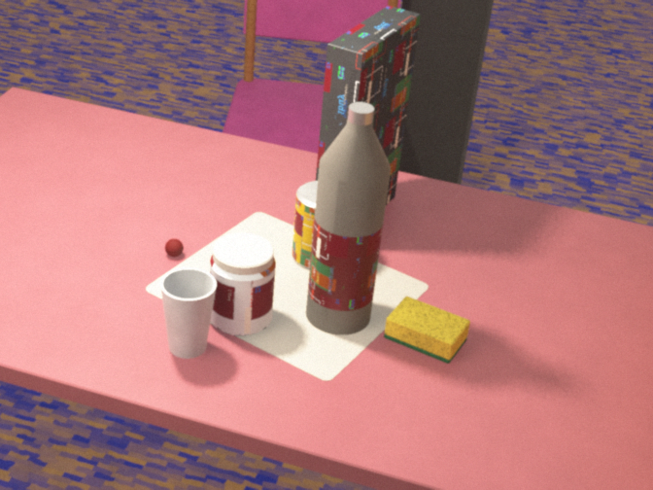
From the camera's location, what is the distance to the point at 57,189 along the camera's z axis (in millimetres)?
1648

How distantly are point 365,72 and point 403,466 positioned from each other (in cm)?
53.2

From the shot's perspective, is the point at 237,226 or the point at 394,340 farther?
the point at 237,226

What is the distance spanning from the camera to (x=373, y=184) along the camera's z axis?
1.283m

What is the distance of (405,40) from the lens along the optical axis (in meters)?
1.522

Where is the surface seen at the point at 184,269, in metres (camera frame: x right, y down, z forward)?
(-0.178, 0.031, 1.328)

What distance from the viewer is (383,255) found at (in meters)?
1.571

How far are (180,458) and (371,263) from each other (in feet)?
3.951

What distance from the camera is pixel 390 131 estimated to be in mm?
1591

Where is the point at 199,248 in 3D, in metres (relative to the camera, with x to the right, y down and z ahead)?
(-0.185, 0.005, 1.545)

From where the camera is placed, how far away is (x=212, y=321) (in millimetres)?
1388

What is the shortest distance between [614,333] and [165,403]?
61.9 cm

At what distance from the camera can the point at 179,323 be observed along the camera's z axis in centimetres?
130.0

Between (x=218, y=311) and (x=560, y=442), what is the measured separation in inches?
17.85

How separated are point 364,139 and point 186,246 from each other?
39.4 cm

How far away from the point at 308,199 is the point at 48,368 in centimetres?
42.0

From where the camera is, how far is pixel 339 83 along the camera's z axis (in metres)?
1.442

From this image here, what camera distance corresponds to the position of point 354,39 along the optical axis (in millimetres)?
1442

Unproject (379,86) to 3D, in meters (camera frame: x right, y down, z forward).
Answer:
(0.074, -0.223, 1.492)

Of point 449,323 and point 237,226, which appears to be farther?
point 237,226
